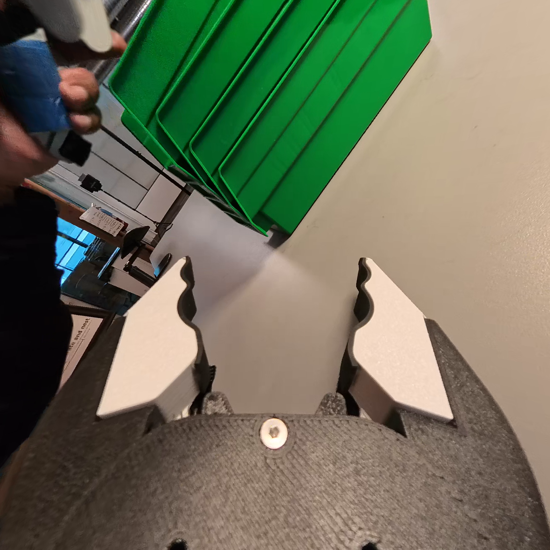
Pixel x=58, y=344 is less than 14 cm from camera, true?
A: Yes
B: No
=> B: No
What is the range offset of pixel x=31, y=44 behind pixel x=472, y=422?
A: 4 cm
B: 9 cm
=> B: 9 cm
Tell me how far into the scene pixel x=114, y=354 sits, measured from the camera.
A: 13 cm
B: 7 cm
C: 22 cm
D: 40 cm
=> B: 7 cm
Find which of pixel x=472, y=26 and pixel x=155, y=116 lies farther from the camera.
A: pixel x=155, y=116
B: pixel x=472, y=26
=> B: pixel x=472, y=26
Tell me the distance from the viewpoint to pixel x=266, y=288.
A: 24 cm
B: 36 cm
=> A: 24 cm
